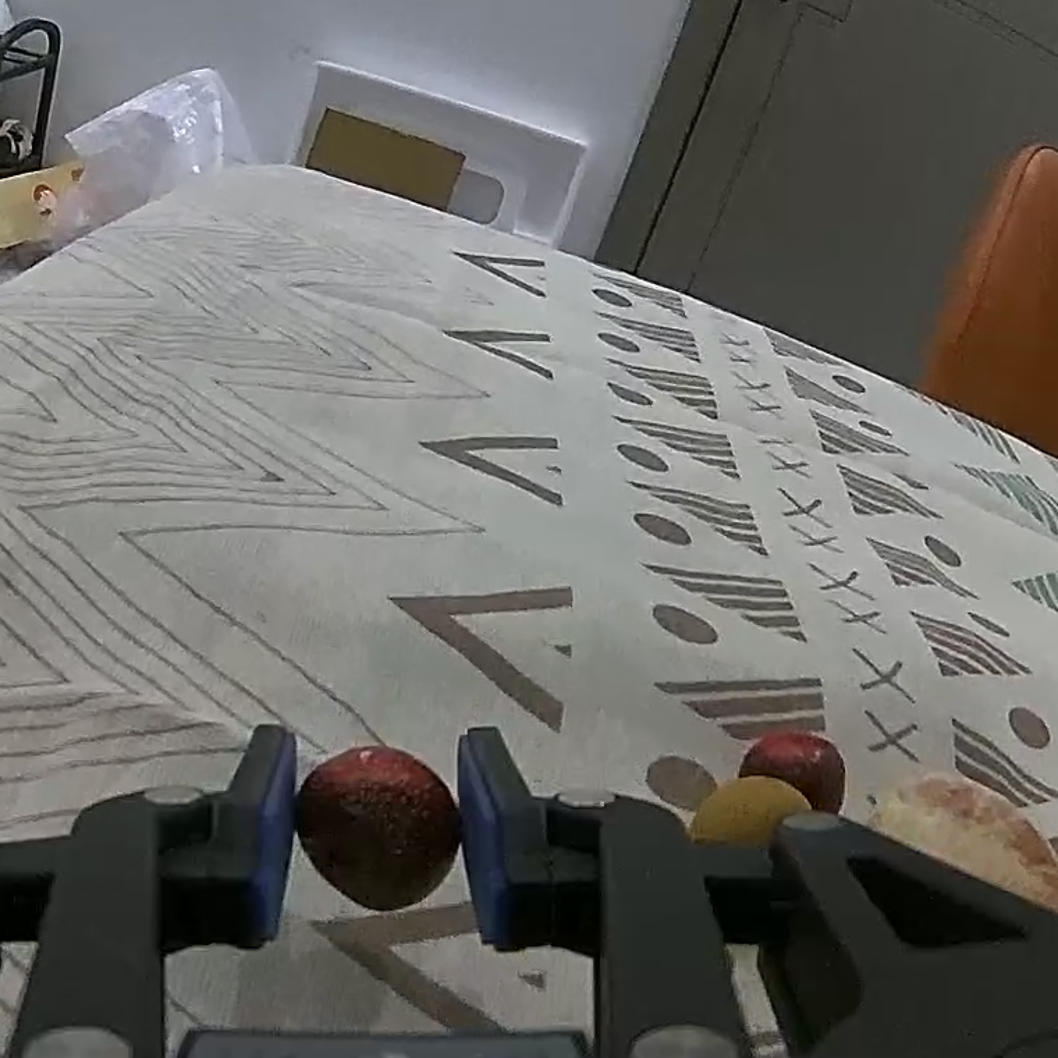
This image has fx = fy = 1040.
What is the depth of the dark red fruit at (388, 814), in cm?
13.6
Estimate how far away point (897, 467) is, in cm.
39.7
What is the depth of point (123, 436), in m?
0.266
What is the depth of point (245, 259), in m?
0.385
